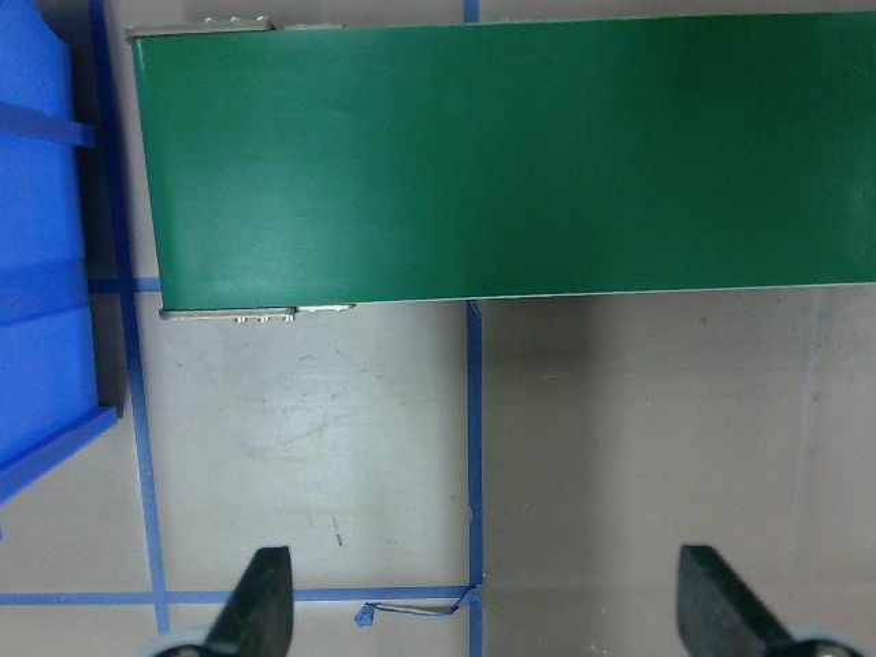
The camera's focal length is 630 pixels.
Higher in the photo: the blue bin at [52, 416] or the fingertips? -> The blue bin at [52, 416].
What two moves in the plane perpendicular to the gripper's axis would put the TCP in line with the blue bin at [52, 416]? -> Left 25.4 cm, then down 2.1 cm.
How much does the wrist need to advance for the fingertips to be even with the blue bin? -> About 22.7 cm.
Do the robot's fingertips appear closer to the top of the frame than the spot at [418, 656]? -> Yes.
